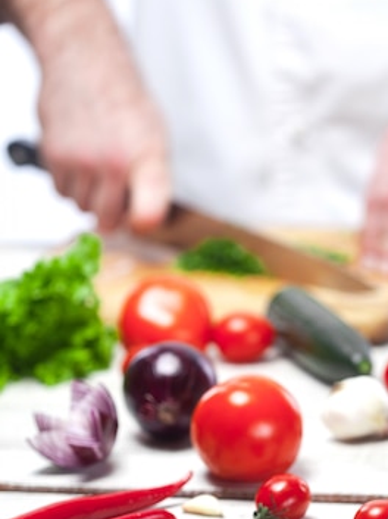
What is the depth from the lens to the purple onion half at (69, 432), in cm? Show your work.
Edge pixels: (27, 439), (115, 439)
Real size parallel to the image plane ≈ 5.6 cm
Size in pixels = 115 - 27 = 88 px
Focal length ≈ 2120 px
Depth = focal length * real size / size in pixels = 2120 * 5.6 / 88 = 134.9 cm
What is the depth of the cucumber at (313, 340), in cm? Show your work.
Edge pixels: (272, 296), (370, 374)
Real size parallel to the image plane ≈ 9.3 cm
Size in pixels = sqrt((370 - 272)^2 + (374 - 296)^2) = 125 px
Depth = focal length * real size / size in pixels = 2120 * 9.3 / 125 = 157.7 cm
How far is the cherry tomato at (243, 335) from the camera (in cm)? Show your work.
Edge pixels: (211, 338), (275, 338)
Real size parallel to the image plane ≈ 5.0 cm
Size in pixels = 275 - 211 = 64 px
Depth = focal length * real size / size in pixels = 2120 * 5.0 / 64 = 165.6 cm
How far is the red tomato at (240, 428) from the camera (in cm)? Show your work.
Edge pixels: (190, 428), (302, 428)
Real size parallel to the image plane ≈ 7.0 cm
Size in pixels = 302 - 190 = 112 px
Depth = focal length * real size / size in pixels = 2120 * 7.0 / 112 = 132.5 cm
